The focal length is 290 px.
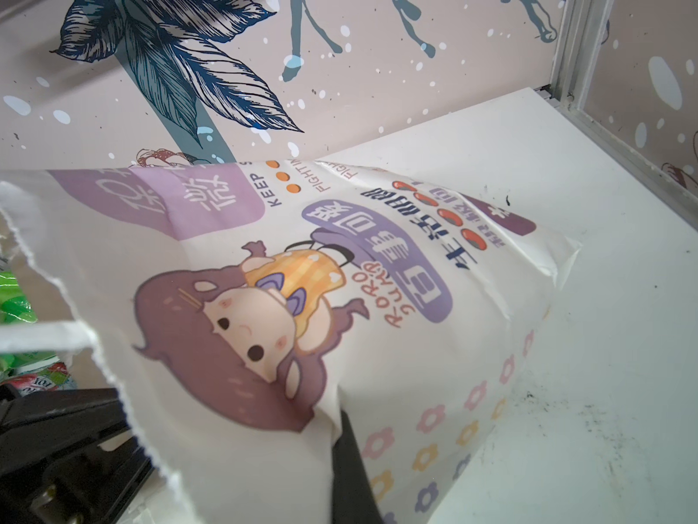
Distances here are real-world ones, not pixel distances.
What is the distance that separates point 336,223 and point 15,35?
60.1 cm

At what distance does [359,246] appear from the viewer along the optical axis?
0.446ft

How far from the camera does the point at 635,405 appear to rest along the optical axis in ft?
0.74

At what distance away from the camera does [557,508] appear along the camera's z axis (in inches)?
8.02

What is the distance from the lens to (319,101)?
0.49 m

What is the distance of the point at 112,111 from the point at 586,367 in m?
0.71

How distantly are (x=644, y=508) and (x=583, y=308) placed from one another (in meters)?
0.13

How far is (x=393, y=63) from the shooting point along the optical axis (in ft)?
1.52

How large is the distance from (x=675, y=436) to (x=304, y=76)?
54.6cm

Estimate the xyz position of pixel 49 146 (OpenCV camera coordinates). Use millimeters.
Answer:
(-546, -196, 497)

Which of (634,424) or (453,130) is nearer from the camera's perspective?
(634,424)

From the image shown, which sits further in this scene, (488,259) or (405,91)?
(405,91)

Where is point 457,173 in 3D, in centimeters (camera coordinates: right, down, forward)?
(14.9, -11.5, 41.7)

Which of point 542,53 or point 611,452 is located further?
point 542,53

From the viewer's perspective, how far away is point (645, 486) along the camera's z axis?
0.658ft

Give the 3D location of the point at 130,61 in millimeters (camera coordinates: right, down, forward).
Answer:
(-337, -288, 425)

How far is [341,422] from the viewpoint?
0.08 m

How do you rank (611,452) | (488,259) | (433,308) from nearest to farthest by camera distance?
(433,308) < (488,259) < (611,452)

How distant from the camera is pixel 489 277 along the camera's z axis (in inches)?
5.40

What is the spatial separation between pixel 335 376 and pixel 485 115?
0.51m

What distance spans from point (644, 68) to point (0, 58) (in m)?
0.88

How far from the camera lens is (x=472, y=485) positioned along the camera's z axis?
220 mm

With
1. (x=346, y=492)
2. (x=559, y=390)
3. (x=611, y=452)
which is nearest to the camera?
(x=346, y=492)
